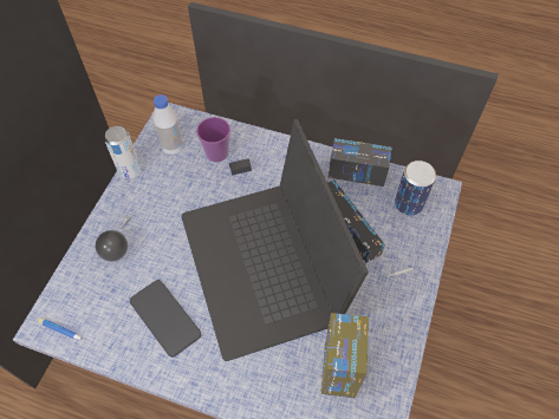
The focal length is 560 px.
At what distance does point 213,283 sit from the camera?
3.746 feet

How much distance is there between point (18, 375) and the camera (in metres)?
1.540

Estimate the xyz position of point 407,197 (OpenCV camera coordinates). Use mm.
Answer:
(272, -25, 1189)

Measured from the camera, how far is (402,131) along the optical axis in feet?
5.120

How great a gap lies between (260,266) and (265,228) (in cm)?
9.2

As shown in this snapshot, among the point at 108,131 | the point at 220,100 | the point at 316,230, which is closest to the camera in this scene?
the point at 316,230

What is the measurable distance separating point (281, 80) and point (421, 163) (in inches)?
21.75

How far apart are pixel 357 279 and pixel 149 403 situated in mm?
963

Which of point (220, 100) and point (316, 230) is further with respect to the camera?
point (220, 100)

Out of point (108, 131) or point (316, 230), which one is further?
point (108, 131)

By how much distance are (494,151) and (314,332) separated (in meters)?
1.354

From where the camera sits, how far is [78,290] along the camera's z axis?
1.147m

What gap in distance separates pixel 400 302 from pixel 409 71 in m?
0.590

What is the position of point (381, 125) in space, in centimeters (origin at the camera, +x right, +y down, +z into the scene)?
(28.5, -23.4, 157.0)

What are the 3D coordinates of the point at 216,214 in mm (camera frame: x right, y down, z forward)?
(-138, 11, 1232)

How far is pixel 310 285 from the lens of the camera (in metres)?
1.140

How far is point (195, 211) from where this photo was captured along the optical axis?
1.235 metres

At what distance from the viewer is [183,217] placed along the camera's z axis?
1227mm

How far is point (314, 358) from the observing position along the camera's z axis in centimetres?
107.0

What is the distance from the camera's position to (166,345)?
107.6 centimetres

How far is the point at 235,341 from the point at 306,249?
246mm

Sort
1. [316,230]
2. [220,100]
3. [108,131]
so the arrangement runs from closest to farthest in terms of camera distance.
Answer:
1. [316,230]
2. [108,131]
3. [220,100]
